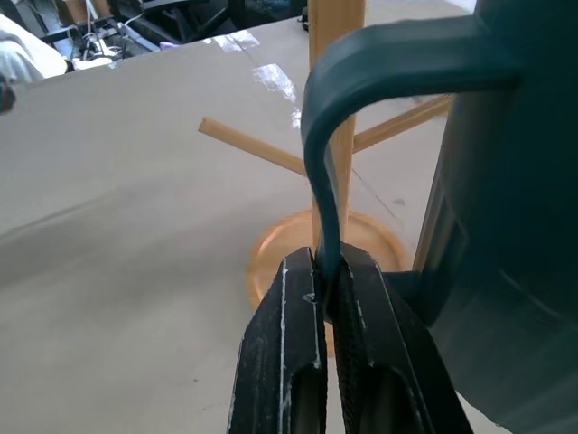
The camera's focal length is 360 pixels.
Operator: Tell which is farther away: the spot at <319, 331> or the spot at <76, 272>.
Robot: The spot at <76, 272>
Operator: Tell me the distance from the viewpoint to the spot at <177, 225>.
Robot: 31.8 cm
Operator: Say the depth of the spot at <116, 256>.
Robot: 30.1 cm
Operator: What's the depth of the spot at <51, 278> in this frame?
Robot: 29.1 cm
Operator: The spot at <448, 248> is how far from the spot at <51, 278>?
Robot: 31.7 cm
